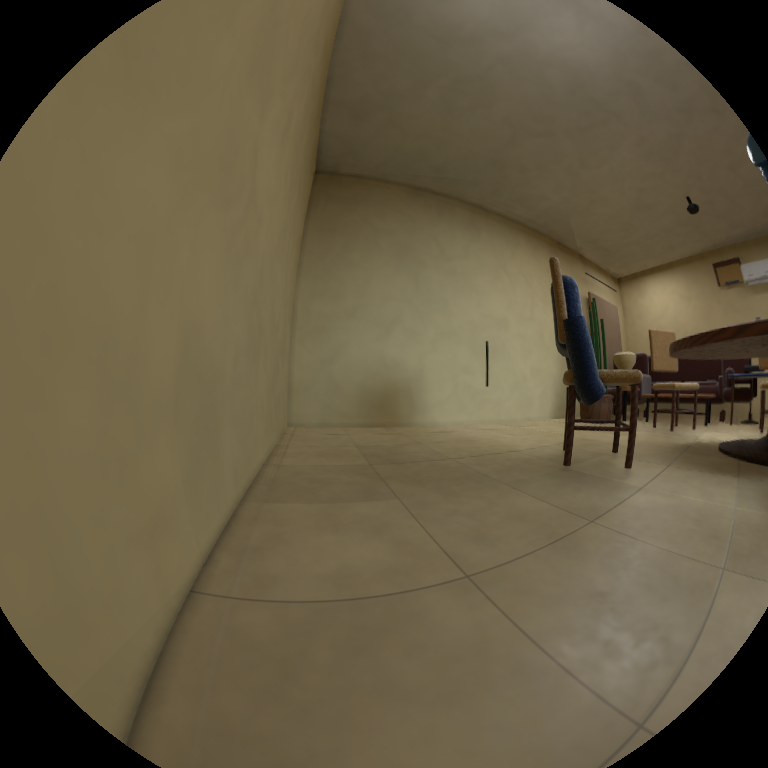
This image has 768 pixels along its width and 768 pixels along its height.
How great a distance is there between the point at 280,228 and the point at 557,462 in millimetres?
2074

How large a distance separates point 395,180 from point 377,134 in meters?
0.856

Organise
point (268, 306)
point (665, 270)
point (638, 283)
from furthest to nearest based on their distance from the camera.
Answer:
point (638, 283)
point (665, 270)
point (268, 306)

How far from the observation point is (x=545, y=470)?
1.152m

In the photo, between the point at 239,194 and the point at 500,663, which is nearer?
the point at 500,663

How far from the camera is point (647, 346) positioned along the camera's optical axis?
12.445ft

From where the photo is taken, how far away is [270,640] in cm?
25.1

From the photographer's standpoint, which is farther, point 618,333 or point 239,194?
point 618,333

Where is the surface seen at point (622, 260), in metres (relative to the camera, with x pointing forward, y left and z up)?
(3.604, -5.020, 2.600)

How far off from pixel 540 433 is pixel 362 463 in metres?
1.891

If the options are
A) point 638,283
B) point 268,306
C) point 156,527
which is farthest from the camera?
point 638,283

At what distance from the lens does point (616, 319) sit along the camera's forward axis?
13.137ft

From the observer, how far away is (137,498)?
0.237 meters

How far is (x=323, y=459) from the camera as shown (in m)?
1.431

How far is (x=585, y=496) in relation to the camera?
0.762m

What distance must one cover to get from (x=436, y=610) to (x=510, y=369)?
338.6cm

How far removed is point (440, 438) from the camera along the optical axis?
219.3cm

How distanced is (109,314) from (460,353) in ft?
10.356

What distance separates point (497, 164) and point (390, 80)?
1.689 m

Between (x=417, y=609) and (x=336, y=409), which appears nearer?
(x=417, y=609)

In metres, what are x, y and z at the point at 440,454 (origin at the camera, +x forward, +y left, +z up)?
(1.619, -0.355, -0.443)

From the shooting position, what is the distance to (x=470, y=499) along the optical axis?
0.888 meters

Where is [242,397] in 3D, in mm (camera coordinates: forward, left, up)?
(880, 514, -49)
